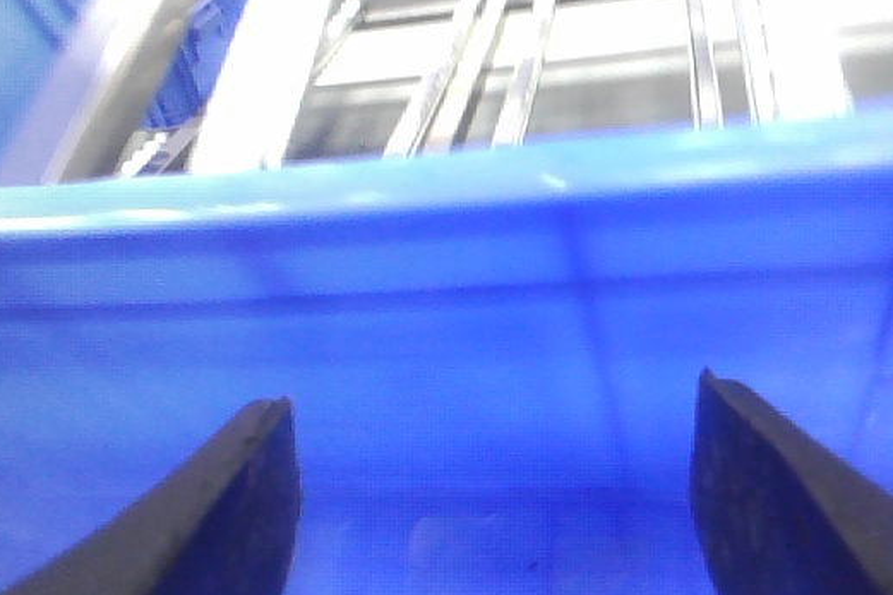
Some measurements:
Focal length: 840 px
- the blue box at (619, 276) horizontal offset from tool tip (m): 0.028 right
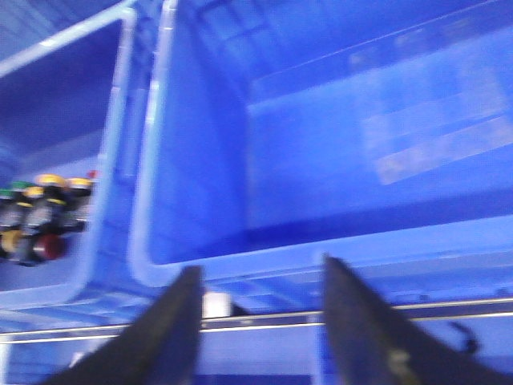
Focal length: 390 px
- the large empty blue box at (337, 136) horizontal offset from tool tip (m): 0.090 right
